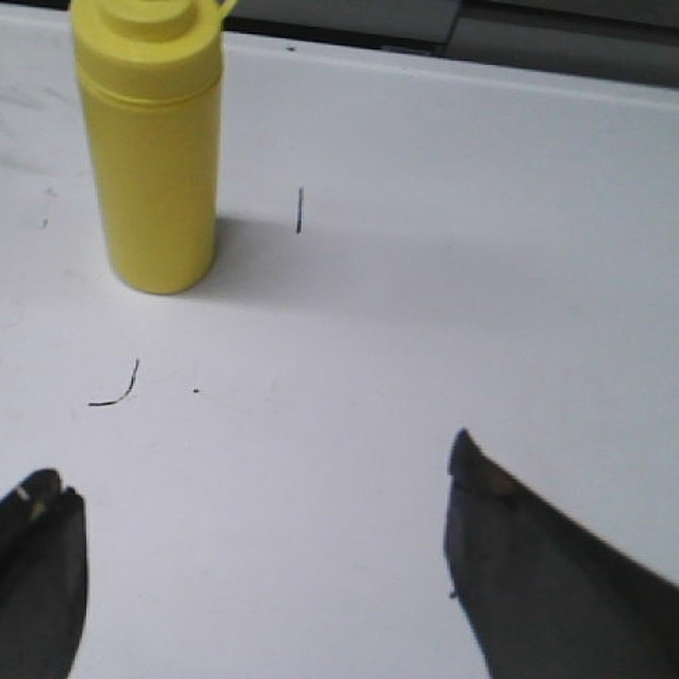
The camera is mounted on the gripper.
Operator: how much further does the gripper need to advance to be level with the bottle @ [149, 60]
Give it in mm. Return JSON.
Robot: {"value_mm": 186}
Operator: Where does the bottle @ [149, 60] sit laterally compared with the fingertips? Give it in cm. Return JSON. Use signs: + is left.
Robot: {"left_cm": 4.2}
